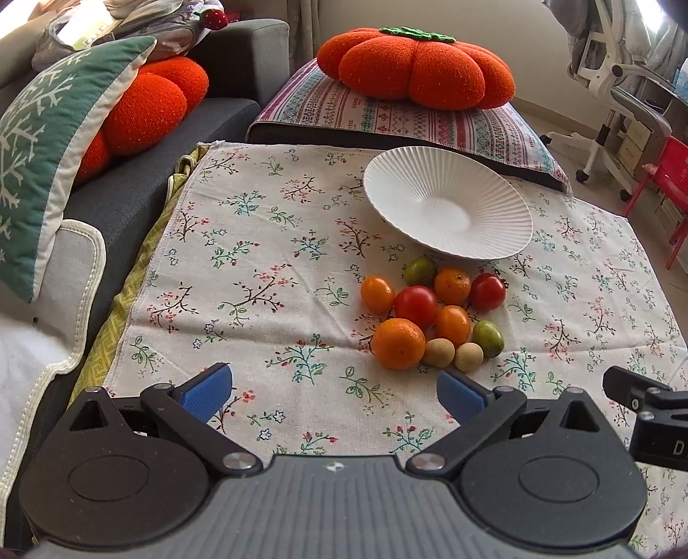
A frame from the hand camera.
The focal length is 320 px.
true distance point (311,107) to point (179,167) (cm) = 22.9
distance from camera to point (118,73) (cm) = 26.8
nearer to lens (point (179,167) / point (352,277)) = point (352,277)
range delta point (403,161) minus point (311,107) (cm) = -6.3
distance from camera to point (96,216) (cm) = 32.7
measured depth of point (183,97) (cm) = 39.6
